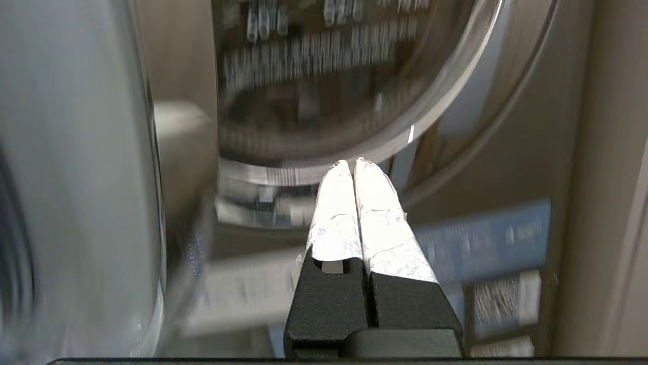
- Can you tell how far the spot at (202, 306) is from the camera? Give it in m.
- About 0.431 m.
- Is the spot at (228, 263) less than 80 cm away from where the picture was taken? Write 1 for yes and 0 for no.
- 1
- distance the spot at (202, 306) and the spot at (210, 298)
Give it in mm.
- About 18 mm.
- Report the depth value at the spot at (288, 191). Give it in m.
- About 0.374 m.
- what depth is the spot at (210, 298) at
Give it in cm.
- About 42.6 cm.
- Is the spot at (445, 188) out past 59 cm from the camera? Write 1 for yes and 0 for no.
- 0
